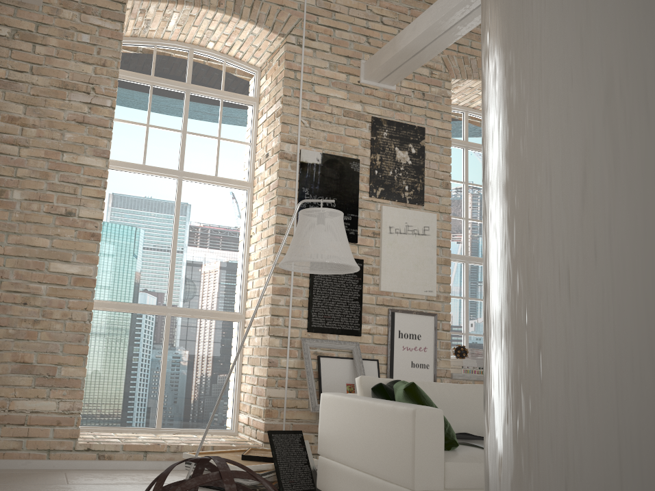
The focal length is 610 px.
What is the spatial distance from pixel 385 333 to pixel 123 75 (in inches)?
132

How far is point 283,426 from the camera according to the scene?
16.2 feet

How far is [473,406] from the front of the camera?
4178 mm

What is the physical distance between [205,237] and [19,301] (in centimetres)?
186

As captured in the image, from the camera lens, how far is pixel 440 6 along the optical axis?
481cm

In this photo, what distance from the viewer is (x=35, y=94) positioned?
4468 mm

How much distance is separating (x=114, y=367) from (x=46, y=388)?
90cm

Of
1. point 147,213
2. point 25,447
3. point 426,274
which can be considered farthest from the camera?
point 426,274

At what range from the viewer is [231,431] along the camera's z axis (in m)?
5.43

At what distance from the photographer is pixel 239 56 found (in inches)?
234

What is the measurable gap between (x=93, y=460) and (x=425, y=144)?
4059 millimetres

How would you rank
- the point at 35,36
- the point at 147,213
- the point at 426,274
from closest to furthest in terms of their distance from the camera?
the point at 35,36, the point at 147,213, the point at 426,274

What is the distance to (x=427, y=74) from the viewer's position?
6.18 meters

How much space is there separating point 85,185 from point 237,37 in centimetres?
211

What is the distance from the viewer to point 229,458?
4199 mm

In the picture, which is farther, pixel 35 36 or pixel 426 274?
pixel 426 274

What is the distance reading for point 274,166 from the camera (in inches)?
213

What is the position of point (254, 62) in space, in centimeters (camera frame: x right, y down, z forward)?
(-72, -181, 601)

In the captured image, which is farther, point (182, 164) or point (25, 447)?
point (182, 164)

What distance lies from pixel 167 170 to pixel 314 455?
2818 mm

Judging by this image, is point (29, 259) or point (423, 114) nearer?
point (29, 259)

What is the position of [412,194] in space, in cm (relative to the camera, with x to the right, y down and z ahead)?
(78, -47, 586)

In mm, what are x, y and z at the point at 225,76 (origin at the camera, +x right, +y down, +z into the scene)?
(-1000, -1674, 5966)
